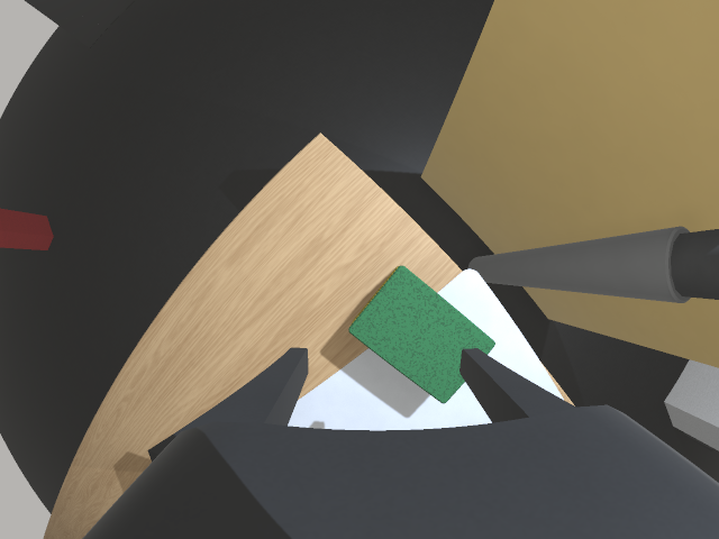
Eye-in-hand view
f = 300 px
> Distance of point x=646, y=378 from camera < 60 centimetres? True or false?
false
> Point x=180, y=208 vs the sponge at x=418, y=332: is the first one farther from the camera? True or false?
true
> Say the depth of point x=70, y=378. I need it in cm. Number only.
116.4
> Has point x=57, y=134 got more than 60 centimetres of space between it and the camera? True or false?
true
